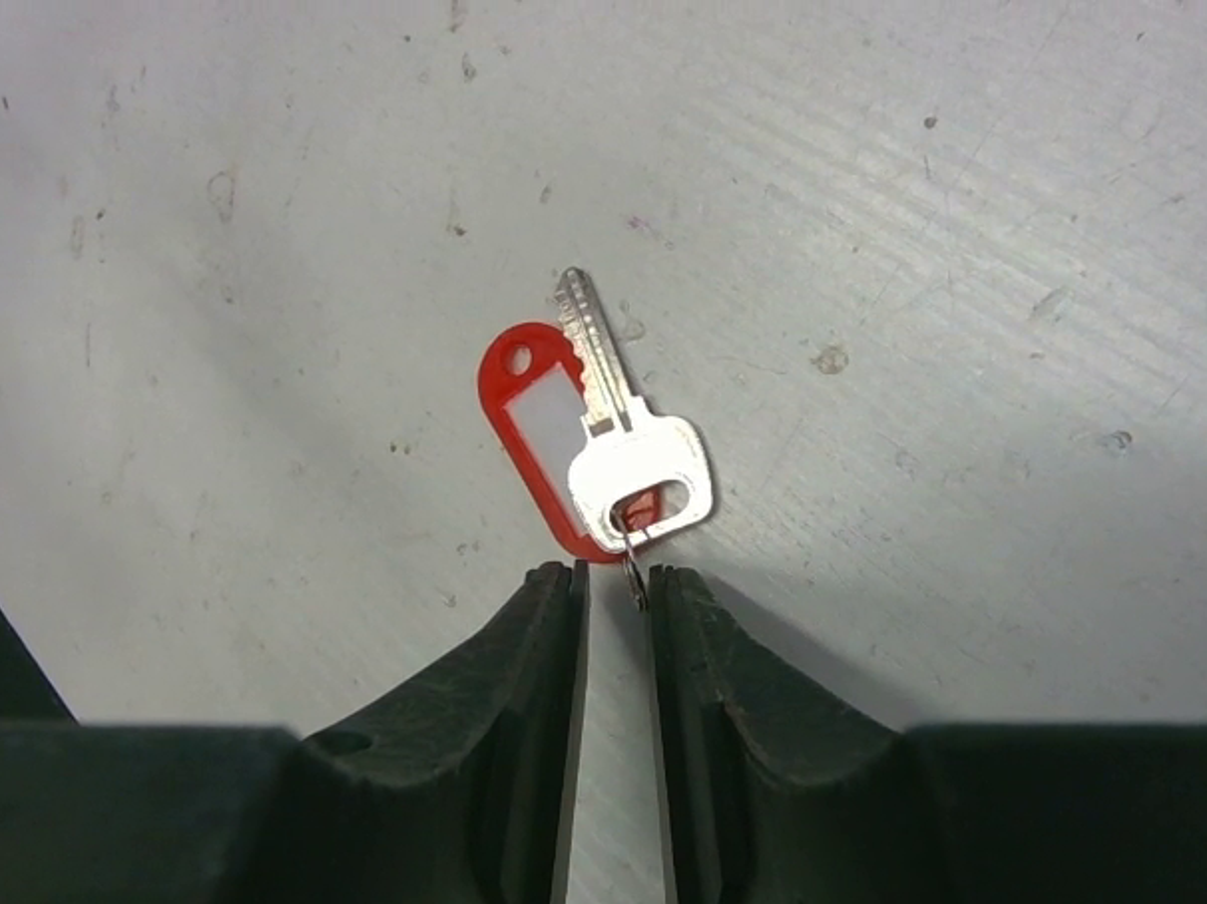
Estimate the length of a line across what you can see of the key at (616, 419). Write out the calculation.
Physical size ~ 5.2 cm
Opposite edges: (560, 279), (663, 536)
Apparent size = sqrt((663 - 560)**2 + (536 - 279)**2) = 277 px
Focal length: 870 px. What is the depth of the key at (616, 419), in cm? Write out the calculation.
Distance from the camera = focal length * physical size / apparent size = 870 * 5.2 / 277 = 16.3 cm
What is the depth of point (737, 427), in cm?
14.8
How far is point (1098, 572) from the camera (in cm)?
12.3
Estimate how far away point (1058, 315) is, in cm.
12.5
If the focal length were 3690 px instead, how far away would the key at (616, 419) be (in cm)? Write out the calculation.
Distance from the camera = focal length * physical size / apparent size = 3690 * 5.2 / 277 = 69.3 cm
